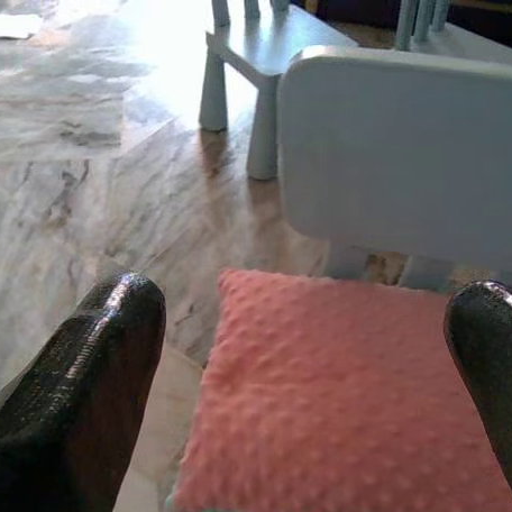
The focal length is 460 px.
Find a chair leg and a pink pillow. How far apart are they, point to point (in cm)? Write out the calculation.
Chair leg: at (212, 112), depth ≈ 131.0 cm
Pink pillow: at (337, 414), depth ≈ 37.3 cm
Offset across the image ≈ 61.4 cm
Depth offset = 131.0 − 37.3 = 93.7 cm
Distance = √(offset across the image² + depth offset²) = √(61.4² + 93.7²) = 112.0 cm
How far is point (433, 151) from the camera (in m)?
0.390
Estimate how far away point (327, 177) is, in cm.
42.7
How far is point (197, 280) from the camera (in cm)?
102.1
